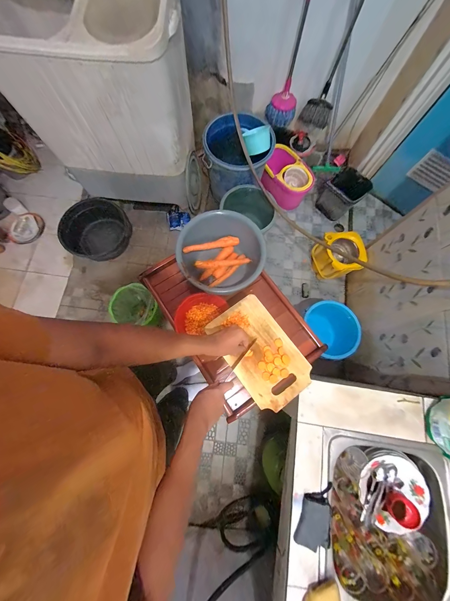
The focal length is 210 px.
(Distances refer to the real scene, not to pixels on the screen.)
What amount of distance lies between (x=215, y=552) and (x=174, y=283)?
118.2 cm

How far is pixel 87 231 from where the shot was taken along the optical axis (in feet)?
4.818

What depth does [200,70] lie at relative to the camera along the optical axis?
134.4 cm

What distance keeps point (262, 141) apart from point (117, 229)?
42.88 inches

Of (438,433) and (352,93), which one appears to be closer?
(438,433)

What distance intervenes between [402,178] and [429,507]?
1740mm

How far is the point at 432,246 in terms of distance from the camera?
0.861 metres

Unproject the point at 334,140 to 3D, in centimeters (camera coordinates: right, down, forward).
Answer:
(84.2, -123.5, 165.6)

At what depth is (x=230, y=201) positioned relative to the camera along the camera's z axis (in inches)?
53.10

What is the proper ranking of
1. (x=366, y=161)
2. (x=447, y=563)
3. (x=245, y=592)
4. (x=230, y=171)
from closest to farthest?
1. (x=447, y=563)
2. (x=245, y=592)
3. (x=230, y=171)
4. (x=366, y=161)

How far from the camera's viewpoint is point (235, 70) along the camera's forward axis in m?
1.358

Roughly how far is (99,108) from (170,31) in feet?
1.279

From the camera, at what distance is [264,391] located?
0.575m

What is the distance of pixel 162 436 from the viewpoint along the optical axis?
1.602 feet

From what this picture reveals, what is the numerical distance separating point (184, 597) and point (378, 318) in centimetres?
142.9

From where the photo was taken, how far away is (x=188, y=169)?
134.7cm

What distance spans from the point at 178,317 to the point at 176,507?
21.60 inches

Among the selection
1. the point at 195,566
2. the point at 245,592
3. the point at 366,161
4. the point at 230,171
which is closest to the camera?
the point at 245,592

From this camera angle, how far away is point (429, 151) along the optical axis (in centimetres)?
125.8

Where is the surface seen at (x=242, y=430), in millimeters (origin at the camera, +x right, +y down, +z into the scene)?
(105, 775, 1279)

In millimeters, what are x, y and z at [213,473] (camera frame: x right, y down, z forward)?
(-65, 995, 1233)

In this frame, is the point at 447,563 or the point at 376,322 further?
the point at 376,322

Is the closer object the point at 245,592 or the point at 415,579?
the point at 415,579
